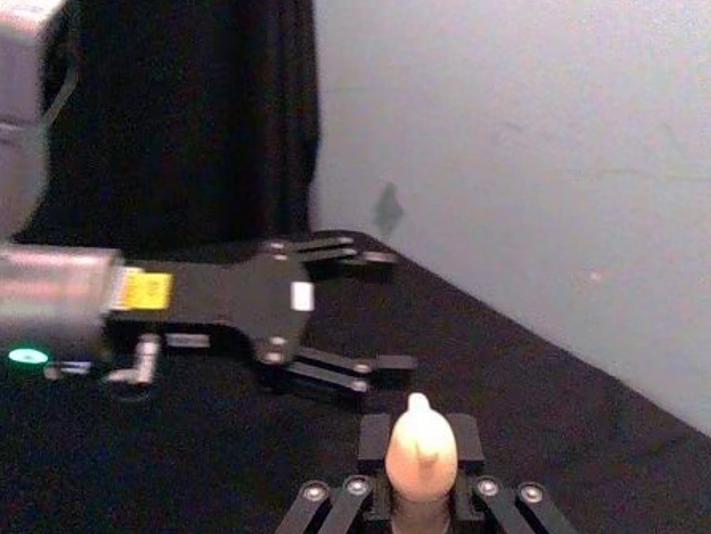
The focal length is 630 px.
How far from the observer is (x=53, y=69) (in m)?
0.232

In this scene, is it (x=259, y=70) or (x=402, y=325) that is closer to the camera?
(x=402, y=325)

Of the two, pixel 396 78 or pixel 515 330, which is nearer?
pixel 515 330

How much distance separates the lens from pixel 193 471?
403 mm

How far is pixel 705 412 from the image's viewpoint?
443 mm

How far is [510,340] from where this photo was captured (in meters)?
0.564

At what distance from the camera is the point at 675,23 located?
1.340ft

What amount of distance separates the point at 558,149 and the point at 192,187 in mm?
585

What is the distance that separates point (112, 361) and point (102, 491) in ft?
0.366

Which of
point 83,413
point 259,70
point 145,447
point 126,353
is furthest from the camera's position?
point 259,70

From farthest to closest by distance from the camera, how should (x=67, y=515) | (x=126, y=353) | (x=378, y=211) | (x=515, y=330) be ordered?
(x=378, y=211)
(x=515, y=330)
(x=67, y=515)
(x=126, y=353)

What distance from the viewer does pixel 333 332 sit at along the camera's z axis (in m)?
0.589

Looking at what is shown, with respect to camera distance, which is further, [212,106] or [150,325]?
[212,106]

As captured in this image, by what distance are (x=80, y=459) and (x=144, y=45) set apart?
609mm

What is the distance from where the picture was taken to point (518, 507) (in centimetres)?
12.8

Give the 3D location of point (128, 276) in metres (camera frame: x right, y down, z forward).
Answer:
(-0.113, 0.004, 0.320)

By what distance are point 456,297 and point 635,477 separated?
0.963 ft

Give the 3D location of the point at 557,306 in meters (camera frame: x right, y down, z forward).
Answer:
(0.182, 0.036, 0.558)

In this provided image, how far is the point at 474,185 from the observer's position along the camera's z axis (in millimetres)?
634

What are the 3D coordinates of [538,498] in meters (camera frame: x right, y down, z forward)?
(0.038, 0.047, 0.129)

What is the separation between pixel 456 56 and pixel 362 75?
7.76 inches

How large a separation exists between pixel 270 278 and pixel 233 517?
0.468 feet

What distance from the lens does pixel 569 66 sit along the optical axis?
1.629ft
